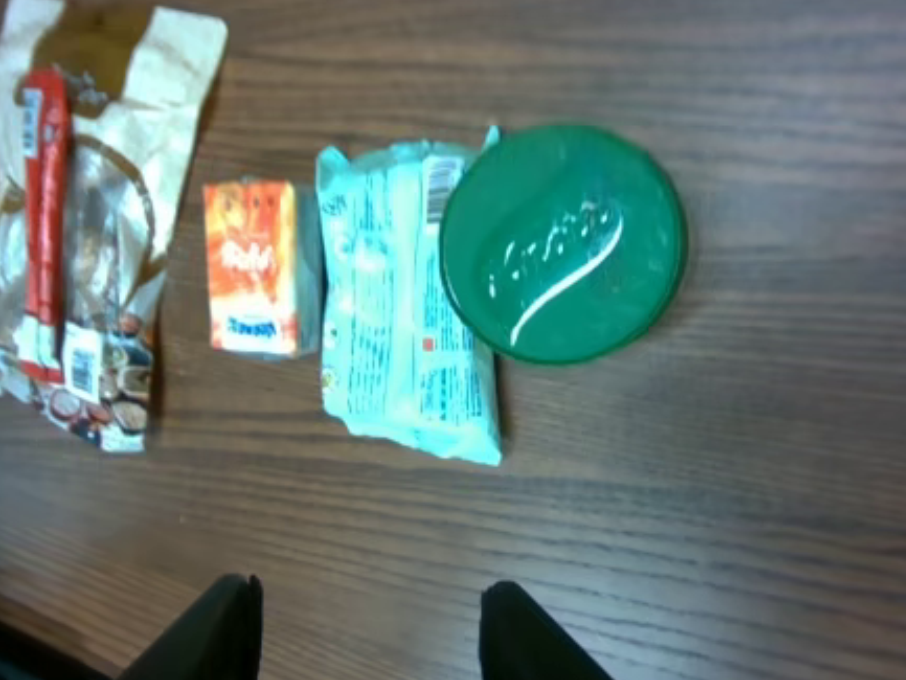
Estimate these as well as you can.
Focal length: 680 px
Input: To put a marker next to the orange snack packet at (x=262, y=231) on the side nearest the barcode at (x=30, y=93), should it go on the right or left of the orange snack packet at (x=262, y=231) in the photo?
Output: left
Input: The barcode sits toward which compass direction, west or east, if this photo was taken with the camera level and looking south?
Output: east
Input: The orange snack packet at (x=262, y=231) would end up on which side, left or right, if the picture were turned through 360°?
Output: left
